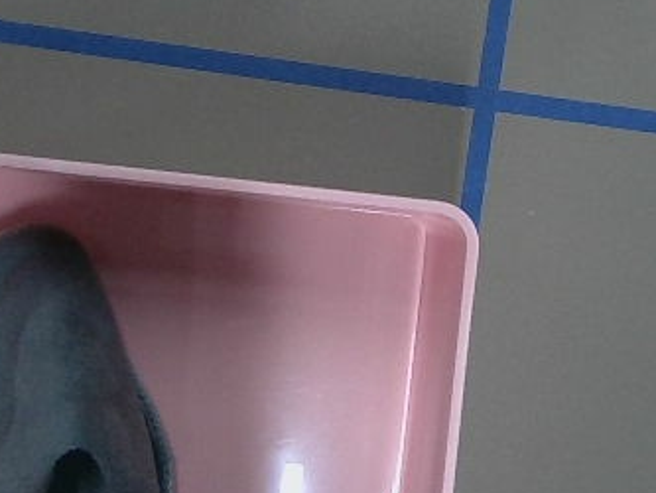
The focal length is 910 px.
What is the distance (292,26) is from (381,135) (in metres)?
0.065

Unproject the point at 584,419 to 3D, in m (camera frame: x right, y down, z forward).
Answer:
(0.119, 0.080, 0.426)

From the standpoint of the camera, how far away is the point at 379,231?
419mm

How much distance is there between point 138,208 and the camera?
0.425 meters

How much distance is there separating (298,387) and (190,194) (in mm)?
102

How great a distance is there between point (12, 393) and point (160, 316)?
7.1cm

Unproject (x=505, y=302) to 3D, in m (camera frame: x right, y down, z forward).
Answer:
(0.082, 0.026, 0.422)

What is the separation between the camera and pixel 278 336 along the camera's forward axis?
0.427m

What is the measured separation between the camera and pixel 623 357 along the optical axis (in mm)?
422

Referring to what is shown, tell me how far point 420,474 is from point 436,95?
0.166 meters

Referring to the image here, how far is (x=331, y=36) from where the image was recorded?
414 millimetres

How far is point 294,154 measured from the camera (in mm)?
421

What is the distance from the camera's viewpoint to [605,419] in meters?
0.426

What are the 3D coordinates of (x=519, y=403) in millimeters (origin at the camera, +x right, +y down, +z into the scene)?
(89, 72, 427)

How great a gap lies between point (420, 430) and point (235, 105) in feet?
0.549

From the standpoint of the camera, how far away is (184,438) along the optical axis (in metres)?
0.435

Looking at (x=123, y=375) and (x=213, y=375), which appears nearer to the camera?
(x=123, y=375)

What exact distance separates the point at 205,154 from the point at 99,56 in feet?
0.219

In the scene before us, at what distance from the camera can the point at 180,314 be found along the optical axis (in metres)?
0.429
